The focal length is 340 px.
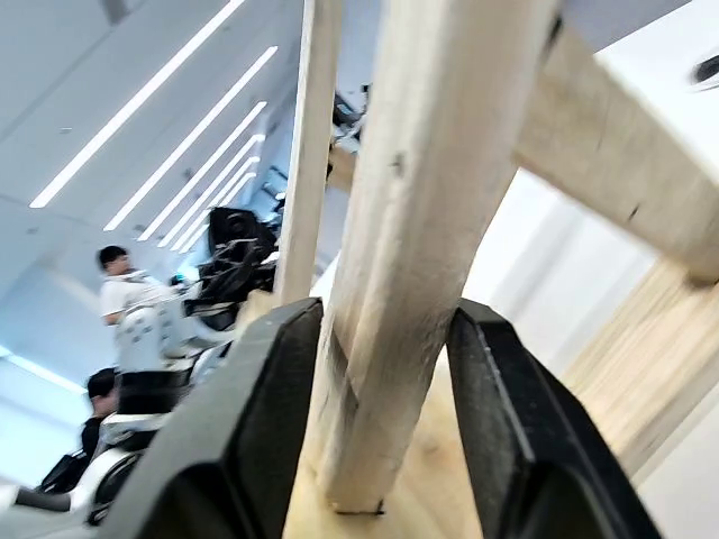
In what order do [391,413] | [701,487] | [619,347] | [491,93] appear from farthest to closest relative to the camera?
1. [619,347]
2. [701,487]
3. [391,413]
4. [491,93]

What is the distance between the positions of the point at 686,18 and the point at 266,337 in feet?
1.51

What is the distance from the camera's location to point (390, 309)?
0.263 ft

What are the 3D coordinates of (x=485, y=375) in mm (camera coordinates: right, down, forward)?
(22, 17, 66)

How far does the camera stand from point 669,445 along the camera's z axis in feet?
0.47

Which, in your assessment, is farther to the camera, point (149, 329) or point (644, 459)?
point (149, 329)

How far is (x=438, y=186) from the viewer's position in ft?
0.24

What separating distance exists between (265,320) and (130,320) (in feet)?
1.18

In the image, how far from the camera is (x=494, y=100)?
2.73 inches

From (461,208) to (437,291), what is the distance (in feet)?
0.06

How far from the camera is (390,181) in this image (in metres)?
0.07

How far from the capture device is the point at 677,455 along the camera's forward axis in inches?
5.41

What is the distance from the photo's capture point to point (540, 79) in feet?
0.26

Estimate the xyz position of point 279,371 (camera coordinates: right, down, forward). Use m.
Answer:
(-0.018, 0.017, 0.067)

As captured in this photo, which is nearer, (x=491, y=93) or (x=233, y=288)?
(x=491, y=93)

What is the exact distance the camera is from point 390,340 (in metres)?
0.08

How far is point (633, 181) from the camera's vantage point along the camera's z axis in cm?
11.2

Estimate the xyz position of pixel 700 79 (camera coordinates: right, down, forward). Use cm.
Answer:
(24.8, -15.6, 24.7)

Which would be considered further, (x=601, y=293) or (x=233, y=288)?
(x=233, y=288)

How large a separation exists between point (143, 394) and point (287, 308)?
376 mm

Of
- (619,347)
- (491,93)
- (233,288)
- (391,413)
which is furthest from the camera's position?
(233,288)

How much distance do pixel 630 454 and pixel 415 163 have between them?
0.519 ft

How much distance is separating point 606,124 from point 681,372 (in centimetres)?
11.5
